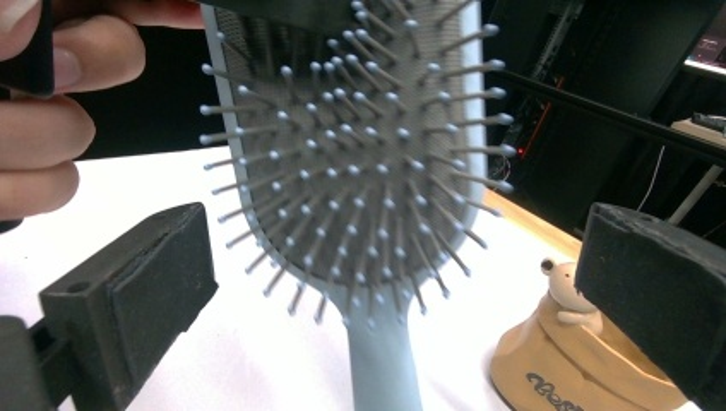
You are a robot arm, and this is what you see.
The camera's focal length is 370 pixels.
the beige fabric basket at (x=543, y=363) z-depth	203 mm.
